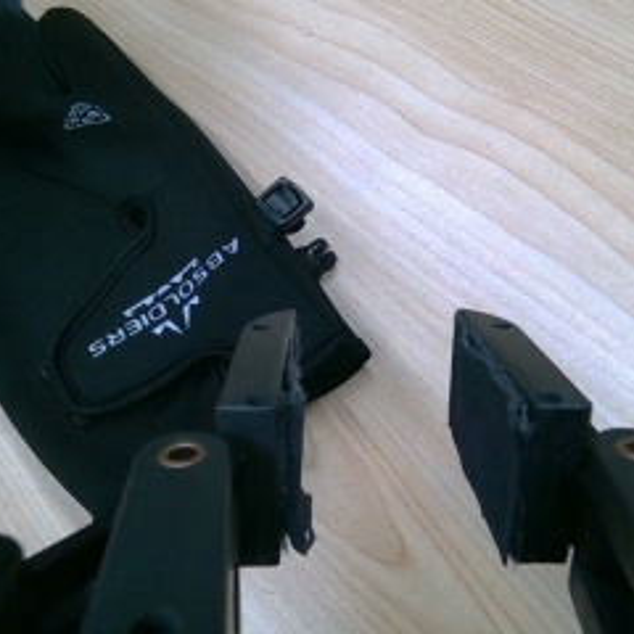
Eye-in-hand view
Could you tell me the width of the small black buckle at pixel <286, 204>?
The small black buckle at pixel <286, 204> has a width of 1.5cm.

